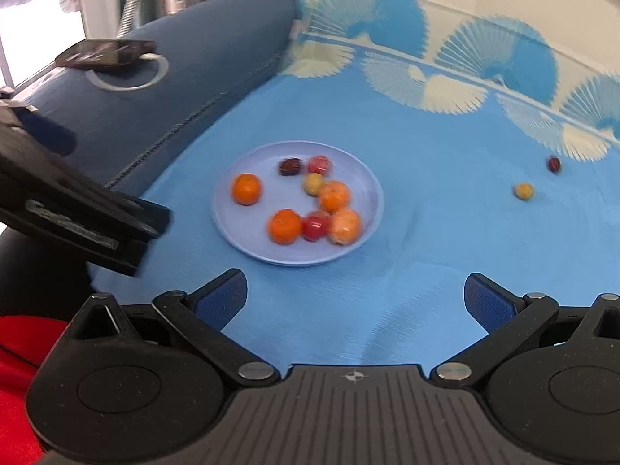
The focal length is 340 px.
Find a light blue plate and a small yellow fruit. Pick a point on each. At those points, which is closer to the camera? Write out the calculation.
Light blue plate: pixel (242, 225), depth ≈ 37.0 cm
Small yellow fruit: pixel (524, 191), depth ≈ 45.0 cm
Depths: 37.0 < 45.0
Answer: light blue plate
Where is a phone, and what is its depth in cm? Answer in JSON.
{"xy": [90, 53], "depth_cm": 32.2}
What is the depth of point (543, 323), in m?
0.072
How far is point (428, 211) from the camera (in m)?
0.424
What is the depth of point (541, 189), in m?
0.474
